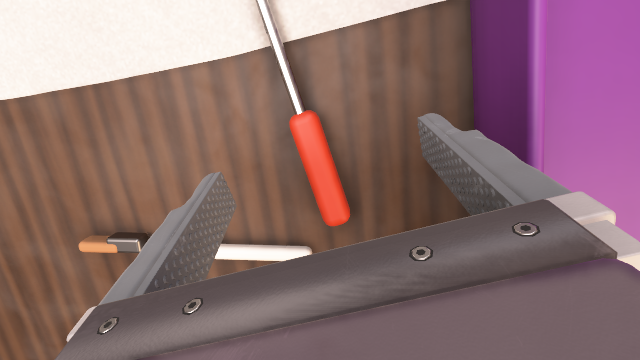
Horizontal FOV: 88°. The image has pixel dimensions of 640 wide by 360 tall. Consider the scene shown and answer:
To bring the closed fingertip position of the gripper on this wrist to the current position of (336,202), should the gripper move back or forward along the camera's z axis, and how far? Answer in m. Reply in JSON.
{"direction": "forward", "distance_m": 0.057}

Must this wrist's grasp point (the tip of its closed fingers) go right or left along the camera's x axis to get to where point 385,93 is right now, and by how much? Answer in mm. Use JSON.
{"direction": "right", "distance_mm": 46}

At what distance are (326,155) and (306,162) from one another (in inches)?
0.60

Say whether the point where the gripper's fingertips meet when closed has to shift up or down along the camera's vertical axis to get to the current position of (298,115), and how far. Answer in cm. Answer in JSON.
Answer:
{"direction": "up", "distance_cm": 3.6}

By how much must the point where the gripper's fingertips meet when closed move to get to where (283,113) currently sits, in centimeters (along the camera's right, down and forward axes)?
(-2.8, -4.1, 6.2)

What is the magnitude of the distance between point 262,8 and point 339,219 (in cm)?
15.4

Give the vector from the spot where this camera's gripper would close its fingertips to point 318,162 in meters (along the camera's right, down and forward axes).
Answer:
(-0.002, -0.004, 0.049)

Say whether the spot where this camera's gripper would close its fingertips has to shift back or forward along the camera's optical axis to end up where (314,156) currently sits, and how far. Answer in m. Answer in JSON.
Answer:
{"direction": "forward", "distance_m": 0.048}

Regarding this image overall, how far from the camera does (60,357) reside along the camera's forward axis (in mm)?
70

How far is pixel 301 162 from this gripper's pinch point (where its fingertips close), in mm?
73

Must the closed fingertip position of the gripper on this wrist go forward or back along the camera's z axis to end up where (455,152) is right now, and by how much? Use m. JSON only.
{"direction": "back", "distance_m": 0.059}

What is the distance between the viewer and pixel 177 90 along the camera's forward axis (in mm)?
250

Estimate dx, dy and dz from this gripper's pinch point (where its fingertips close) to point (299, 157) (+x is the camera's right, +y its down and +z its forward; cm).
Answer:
(-1.7, -0.9, 7.0)

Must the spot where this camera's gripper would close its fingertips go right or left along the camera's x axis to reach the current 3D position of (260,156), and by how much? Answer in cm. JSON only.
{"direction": "left", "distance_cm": 4.8}

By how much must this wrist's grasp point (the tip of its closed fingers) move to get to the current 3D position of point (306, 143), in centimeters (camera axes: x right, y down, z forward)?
(-1.1, -1.7, 4.6)

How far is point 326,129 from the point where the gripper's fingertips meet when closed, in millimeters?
69

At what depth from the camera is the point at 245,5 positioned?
0.228 m

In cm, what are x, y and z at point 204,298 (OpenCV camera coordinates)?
(-2.6, 2.6, 7.4)

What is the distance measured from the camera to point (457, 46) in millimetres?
224
